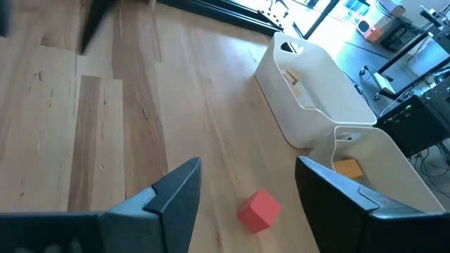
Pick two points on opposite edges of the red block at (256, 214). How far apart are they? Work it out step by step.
Physical size ≈ 4.1 cm
Endpoints: (246, 225), (273, 198)
Size in the image = √((273 − 246)² + (225 − 198)²) = 38 px
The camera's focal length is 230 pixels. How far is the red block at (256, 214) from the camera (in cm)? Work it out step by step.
Distance = focal length × physical size ÷ size in the image = 230 × 4.1 ÷ 38 = 24.8 cm
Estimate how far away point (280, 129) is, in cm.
37.4
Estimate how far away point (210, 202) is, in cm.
24.5
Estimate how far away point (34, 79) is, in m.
0.238
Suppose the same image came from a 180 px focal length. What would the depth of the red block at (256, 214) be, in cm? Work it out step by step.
Distance = focal length × physical size ÷ size in the image = 180 × 4.1 ÷ 38 = 19.4 cm
